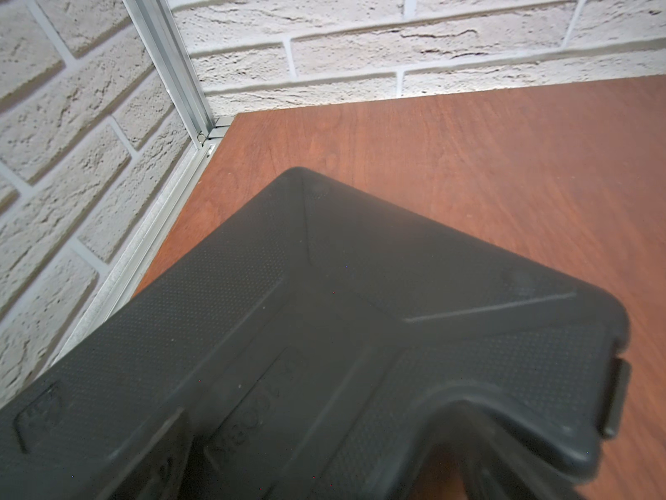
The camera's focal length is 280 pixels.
Let me know the depth of the shut black case at (361, 282). Answer in millimetres. Digits only.
129

In three-dimensional space, how far apart are pixel (628, 161) and the shut black case at (361, 282) (millimetres)? Digits only.
272

From where this photo was taken, how far away is pixel (364, 37) (millimetres)? Digits only.
354

200 mm: is pixel (421, 255) farther than that from the camera?
No

Give me the range from the camera to pixel (118, 145). Answer in millimetres. Digits only.
290

From the viewpoint of this shot, is pixel (557, 66) under 520 mm away?
Yes

